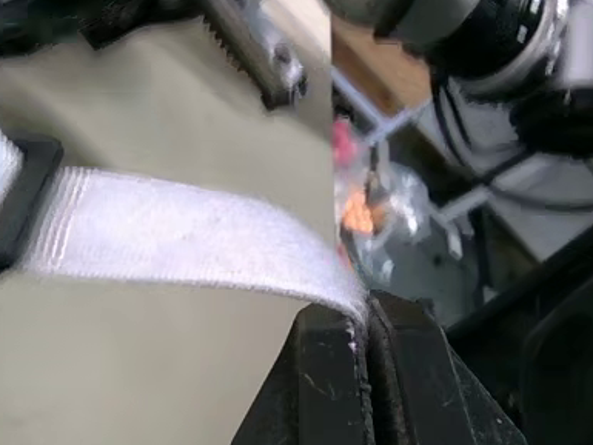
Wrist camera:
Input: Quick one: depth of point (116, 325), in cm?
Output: Approx. 16.2 cm
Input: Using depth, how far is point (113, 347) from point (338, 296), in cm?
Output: Approx. 9.5 cm
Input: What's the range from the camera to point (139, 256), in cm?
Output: Approx. 8.2 cm
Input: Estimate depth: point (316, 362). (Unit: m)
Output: Approx. 0.071 m
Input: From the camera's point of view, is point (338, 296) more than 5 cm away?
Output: Yes
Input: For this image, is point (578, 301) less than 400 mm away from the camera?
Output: Yes
